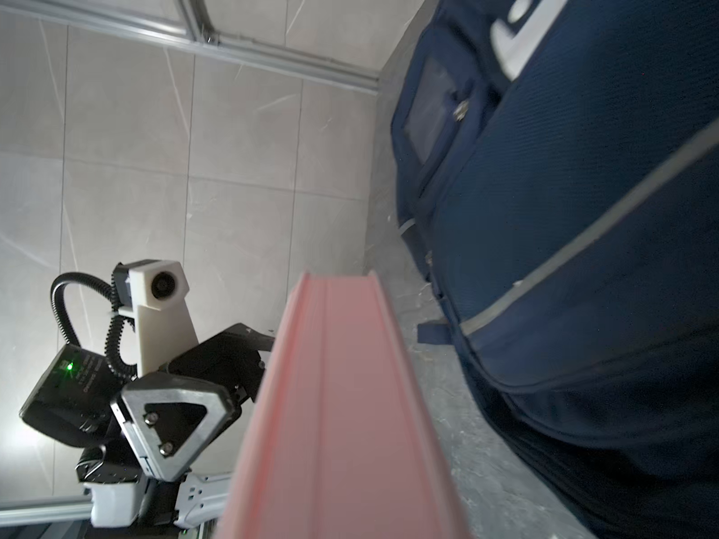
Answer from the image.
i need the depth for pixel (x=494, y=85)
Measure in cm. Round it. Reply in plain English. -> The camera sees pixel (x=494, y=85) at a depth of 22 cm.
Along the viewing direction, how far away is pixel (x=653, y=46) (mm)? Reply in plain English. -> Pixel (x=653, y=46) appears at a camera distance of 128 mm.
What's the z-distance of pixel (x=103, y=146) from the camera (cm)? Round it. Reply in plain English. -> Seen from the camera, pixel (x=103, y=146) lies at a depth of 64 cm.
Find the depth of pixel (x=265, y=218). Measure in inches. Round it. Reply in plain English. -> Measured from the camera, pixel (x=265, y=218) is 29 in away.
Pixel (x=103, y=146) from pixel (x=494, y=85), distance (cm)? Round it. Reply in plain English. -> distance from pixel (x=103, y=146) to pixel (x=494, y=85) is roughly 80 cm
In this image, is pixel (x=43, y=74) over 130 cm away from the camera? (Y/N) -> N
